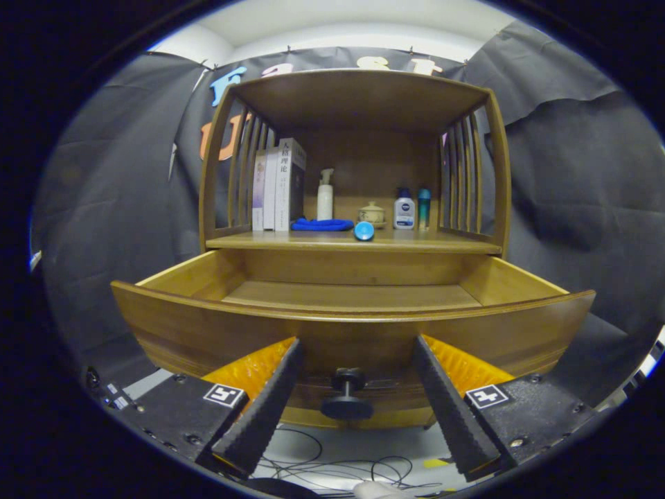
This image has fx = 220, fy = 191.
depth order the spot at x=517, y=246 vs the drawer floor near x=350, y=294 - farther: spot at x=517, y=246
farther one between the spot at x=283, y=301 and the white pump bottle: white pump bottle
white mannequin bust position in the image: No white mannequin bust in view.
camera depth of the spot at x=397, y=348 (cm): 13.5
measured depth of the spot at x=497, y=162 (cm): 29.0
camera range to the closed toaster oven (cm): No closed toaster oven visible.
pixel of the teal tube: x=424, y=208
